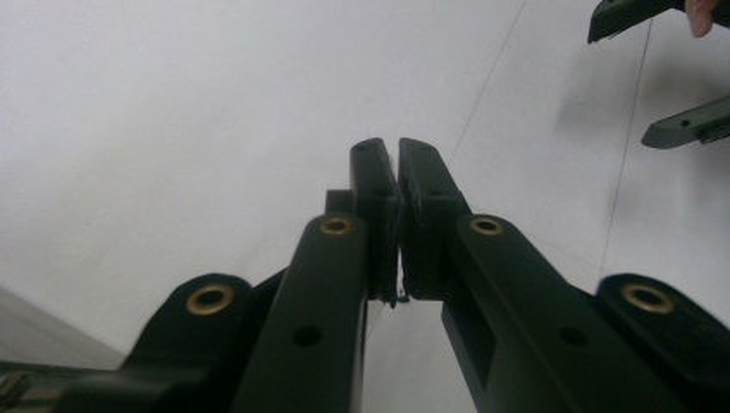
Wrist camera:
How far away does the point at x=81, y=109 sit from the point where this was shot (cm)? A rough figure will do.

20 cm.

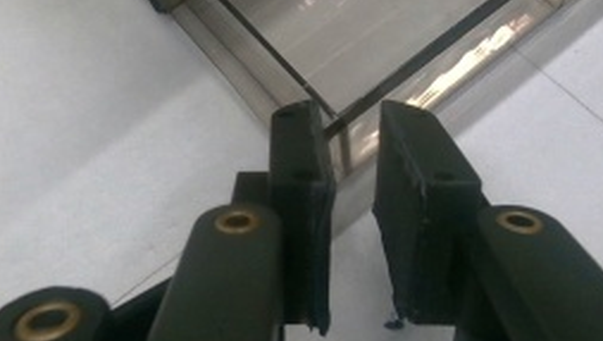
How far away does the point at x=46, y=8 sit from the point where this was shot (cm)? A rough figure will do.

16 cm.

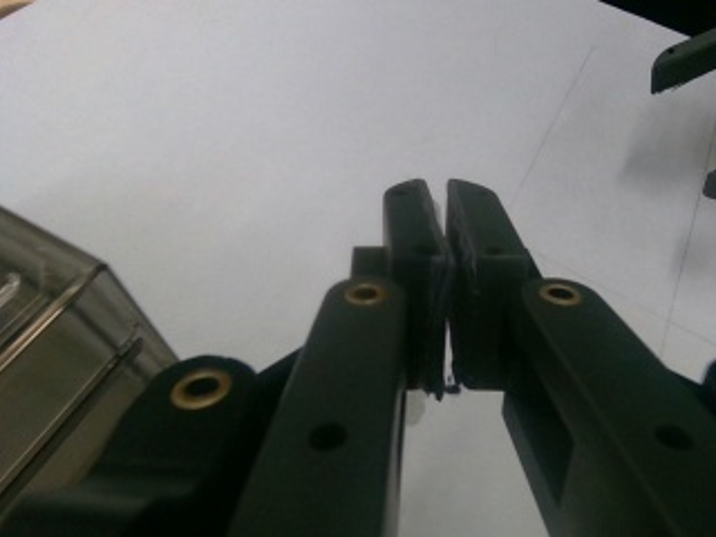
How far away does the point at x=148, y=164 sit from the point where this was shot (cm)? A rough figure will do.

25 cm.

